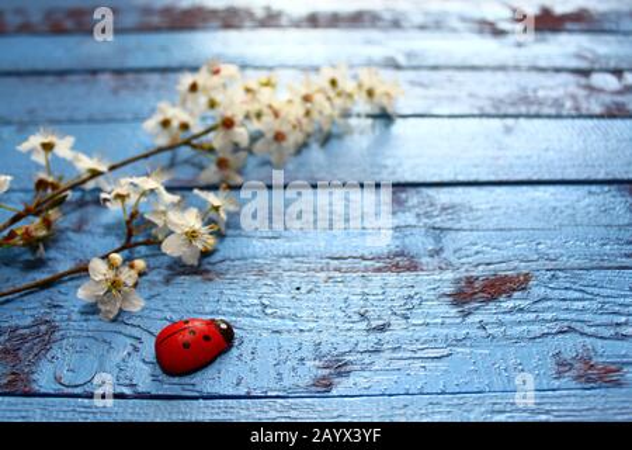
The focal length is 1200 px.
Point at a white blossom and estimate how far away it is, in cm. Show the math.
Location: (111, 287)
Opposite edges: (89, 266), (139, 310)
Size in the image = √((139 - 89)² + (310 - 266)²) = 67 px
True size ≈ 2.1 cm
Distance from the camera = focal length · true size / size in the image = 1200 · 2.1 / 67 = 37.6 cm
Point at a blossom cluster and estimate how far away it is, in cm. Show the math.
Location: (264, 113)
Opposite edges: (146, 130), (399, 93)
Size in the image = √((399 - 146)² + (130 - 93)²) = 256 px
True size ≈ 9.7 cm
Distance from the camera = focal length · true size / size in the image = 1200 · 9.7 / 256 = 45.5 cm
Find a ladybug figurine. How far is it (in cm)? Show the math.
Location: (191, 345)
Opposite edges: (156, 357), (232, 329)
Size in the image = √((232 - 156)² + (357 - 329)²) = 81 px
True size ≈ 2.3 cm
Distance from the camera = focal length · true size / size in the image = 1200 · 2.3 / 81 = 34.1 cm
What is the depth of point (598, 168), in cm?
43.6
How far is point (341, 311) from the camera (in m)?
0.369
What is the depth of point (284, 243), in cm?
40.0
